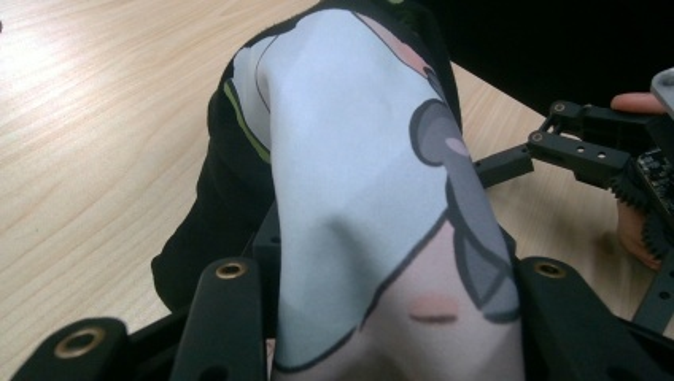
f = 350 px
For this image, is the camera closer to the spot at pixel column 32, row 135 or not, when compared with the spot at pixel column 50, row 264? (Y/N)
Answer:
N
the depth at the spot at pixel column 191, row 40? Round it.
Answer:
Roughly 10 in from the viewpoint.
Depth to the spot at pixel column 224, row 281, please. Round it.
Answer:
Maybe 3 in.
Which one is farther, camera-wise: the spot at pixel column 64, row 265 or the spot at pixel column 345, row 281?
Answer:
The spot at pixel column 64, row 265 is further.
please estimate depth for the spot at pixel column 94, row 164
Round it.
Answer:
It's about 7 in away.
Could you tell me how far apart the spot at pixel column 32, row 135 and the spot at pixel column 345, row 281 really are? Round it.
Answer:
Estimated: 8 in.
